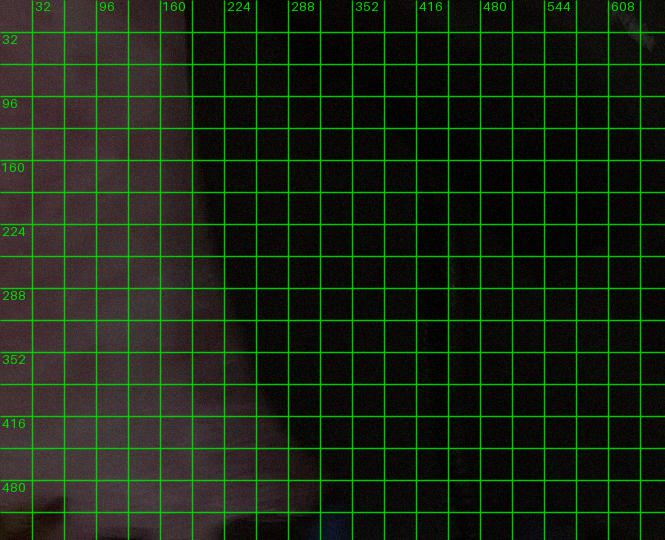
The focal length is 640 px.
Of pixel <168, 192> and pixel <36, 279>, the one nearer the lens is pixel <36, 279>.
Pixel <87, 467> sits sixteen centimetres from the camera.
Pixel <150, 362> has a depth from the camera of eighteen centimetres.
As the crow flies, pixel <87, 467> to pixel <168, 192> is nine centimetres.
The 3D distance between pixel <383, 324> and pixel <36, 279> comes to ten centimetres.
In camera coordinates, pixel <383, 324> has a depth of eighteen centimetres.
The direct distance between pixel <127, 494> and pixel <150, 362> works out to four centimetres.
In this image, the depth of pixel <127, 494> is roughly sixteen centimetres.
